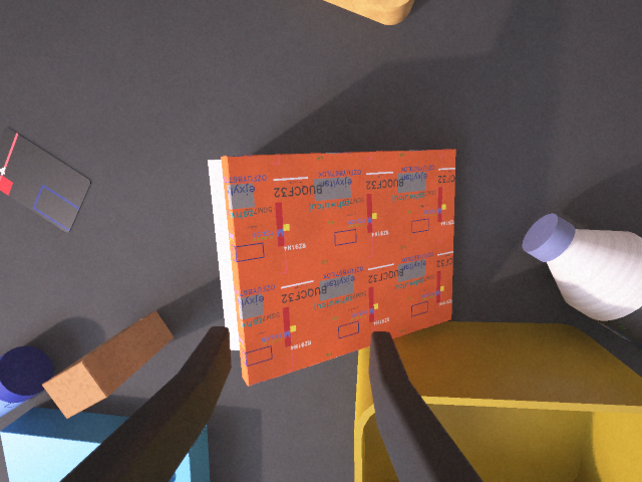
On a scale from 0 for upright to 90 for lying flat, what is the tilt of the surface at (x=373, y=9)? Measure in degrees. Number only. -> 0
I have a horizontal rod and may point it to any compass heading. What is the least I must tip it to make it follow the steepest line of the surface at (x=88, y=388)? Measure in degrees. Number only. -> 0
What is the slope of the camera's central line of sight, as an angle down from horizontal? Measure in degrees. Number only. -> 76
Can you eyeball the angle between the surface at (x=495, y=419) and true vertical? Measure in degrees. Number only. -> 90
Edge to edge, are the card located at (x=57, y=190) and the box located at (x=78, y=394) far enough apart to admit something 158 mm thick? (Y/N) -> N
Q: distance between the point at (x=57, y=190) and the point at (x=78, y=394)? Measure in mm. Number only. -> 173
